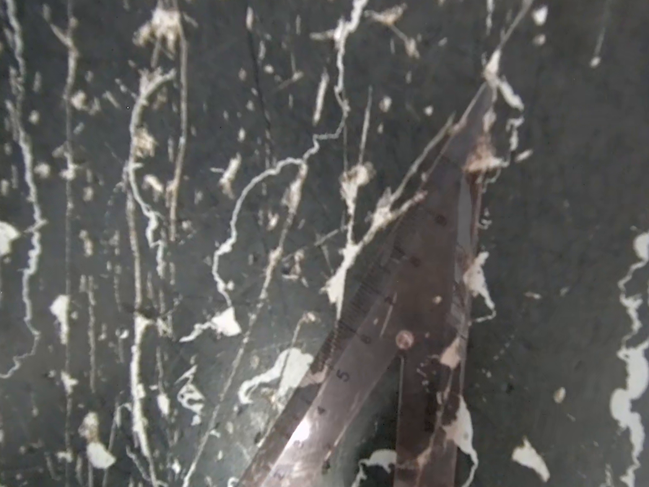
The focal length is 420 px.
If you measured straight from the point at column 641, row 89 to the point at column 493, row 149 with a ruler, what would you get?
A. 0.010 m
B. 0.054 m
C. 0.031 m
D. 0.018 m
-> C
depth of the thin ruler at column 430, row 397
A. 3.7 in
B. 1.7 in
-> A
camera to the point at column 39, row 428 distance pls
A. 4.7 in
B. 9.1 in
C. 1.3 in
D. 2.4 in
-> A
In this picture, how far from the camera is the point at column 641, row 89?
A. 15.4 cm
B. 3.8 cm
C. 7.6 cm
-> C
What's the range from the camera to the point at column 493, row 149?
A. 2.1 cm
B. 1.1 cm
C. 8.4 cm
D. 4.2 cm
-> C
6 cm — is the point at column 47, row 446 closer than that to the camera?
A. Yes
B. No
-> B
